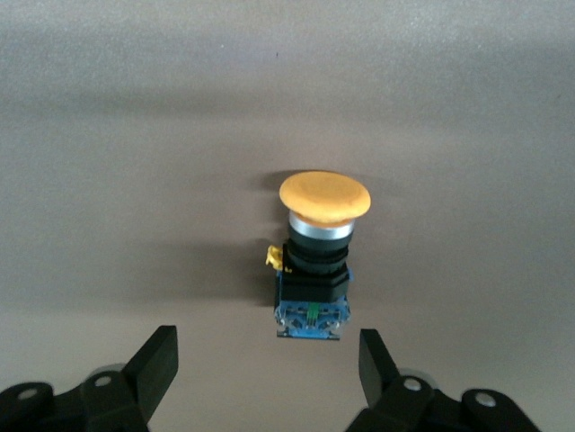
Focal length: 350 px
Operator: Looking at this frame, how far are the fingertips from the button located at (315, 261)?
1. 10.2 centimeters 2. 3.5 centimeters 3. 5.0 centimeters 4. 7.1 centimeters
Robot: 3
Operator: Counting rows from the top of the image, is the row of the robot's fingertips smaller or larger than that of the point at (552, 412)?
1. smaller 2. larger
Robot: 1
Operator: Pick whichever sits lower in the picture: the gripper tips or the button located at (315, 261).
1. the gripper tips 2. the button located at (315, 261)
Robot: 1
